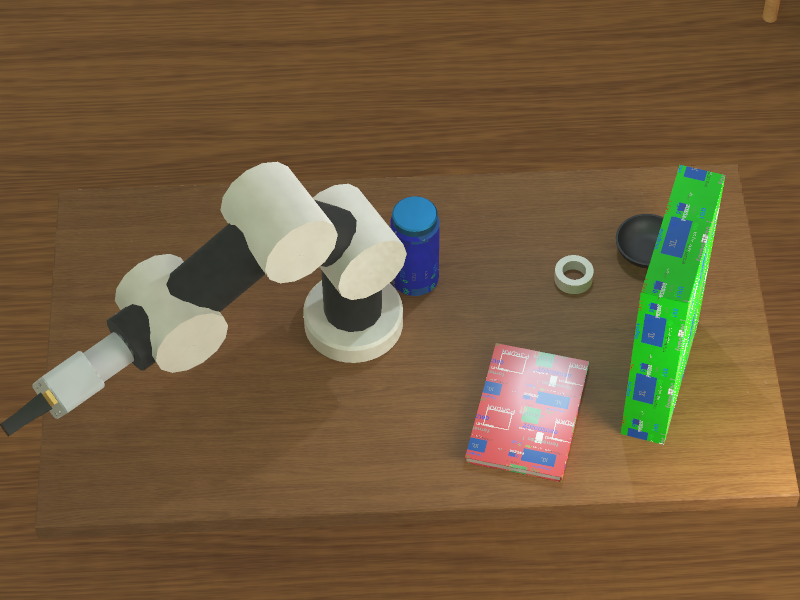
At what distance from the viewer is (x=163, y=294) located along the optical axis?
2.497 m

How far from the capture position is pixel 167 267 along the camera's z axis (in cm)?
252.5

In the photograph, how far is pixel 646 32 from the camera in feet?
13.029

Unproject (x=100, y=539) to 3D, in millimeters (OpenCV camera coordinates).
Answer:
(-483, 386, 3311)

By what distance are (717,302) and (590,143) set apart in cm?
109.7

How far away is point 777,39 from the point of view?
12.983 ft

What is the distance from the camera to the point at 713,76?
390.1 cm

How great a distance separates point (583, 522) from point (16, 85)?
1.405 m

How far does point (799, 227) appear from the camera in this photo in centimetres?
368.1

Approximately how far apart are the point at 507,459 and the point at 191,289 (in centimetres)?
45.5

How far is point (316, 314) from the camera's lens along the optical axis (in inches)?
106.26

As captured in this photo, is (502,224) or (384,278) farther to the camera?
(502,224)

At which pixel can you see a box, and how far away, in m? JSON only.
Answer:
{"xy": [671, 303], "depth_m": 2.381}

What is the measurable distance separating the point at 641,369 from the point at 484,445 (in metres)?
0.235

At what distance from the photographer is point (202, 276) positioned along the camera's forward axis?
8.131 ft

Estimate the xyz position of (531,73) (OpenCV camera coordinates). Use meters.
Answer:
(0.250, -0.431, 3.910)

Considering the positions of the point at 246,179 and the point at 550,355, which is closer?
the point at 246,179
